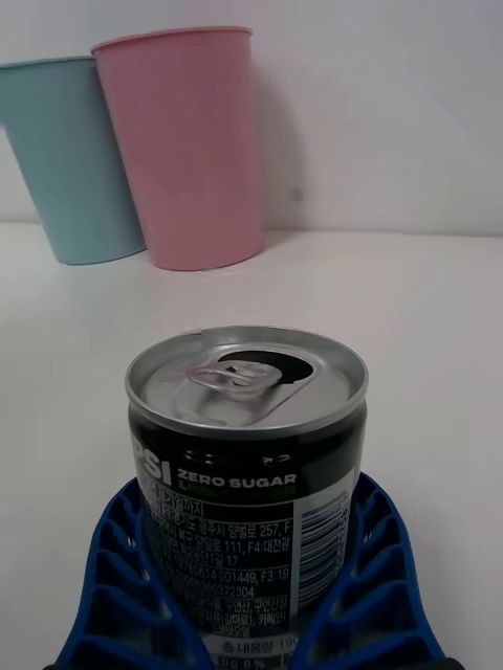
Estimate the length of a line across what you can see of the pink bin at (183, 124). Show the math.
Real size ≈ 14.1 cm
Edge pixels: (122, 155), (255, 143)
Size in pixels = √((255 - 122)² + (155 - 143)²) = 134 px
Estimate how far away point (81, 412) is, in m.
0.264
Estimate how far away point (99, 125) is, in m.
0.457
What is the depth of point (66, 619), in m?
0.154
